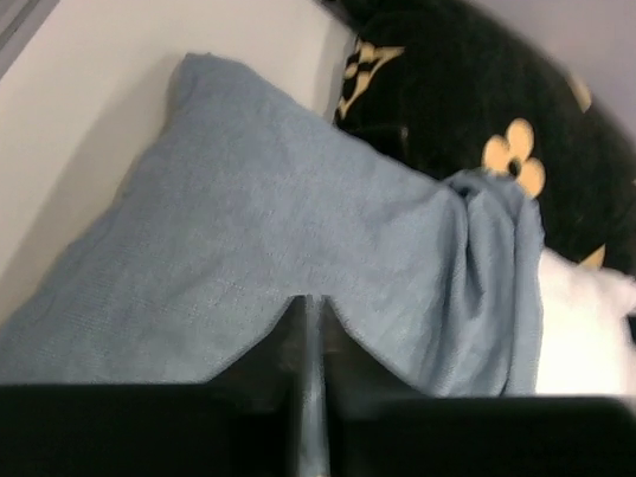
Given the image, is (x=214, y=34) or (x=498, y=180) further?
(x=214, y=34)

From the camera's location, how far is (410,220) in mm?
393

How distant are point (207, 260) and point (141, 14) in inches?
15.48

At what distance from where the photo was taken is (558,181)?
0.64m

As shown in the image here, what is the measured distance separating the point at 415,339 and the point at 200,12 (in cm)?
50.4

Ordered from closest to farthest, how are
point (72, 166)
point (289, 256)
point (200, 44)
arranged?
point (289, 256) → point (72, 166) → point (200, 44)

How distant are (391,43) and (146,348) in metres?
0.51

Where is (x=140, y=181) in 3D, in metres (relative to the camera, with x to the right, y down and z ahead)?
(-0.145, -0.046, 0.374)

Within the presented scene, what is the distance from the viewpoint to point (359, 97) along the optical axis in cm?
61.5

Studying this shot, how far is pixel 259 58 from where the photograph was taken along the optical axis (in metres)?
0.63

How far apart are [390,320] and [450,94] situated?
35.6cm

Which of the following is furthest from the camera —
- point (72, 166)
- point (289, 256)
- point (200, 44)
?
point (200, 44)

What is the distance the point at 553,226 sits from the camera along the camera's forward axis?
26.13 inches

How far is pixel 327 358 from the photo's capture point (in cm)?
9.4

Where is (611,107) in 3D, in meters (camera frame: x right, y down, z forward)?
(0.516, -0.231, 0.819)

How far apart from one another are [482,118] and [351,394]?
0.58 metres

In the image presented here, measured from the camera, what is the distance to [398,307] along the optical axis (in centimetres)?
34.6

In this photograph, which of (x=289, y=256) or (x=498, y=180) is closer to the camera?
(x=289, y=256)

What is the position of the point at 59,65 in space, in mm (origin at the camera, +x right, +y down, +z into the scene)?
(-271, -181, 478)

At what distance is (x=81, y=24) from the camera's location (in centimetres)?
50.6

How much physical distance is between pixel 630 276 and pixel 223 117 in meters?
0.68

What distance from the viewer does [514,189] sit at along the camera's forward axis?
17.91 inches
